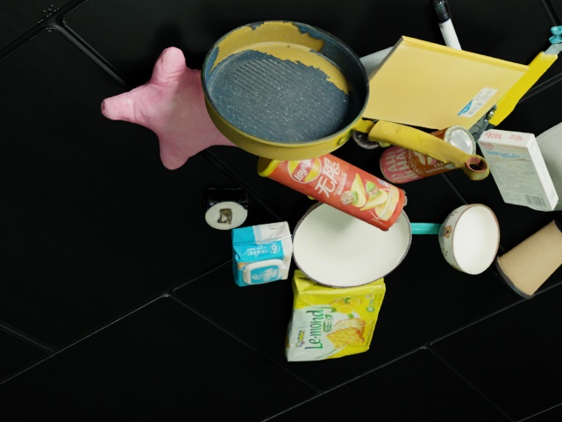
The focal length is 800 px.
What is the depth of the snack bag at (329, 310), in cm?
142.1
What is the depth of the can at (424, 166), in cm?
113.1
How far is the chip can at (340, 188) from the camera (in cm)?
115.1
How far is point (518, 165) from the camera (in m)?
1.203
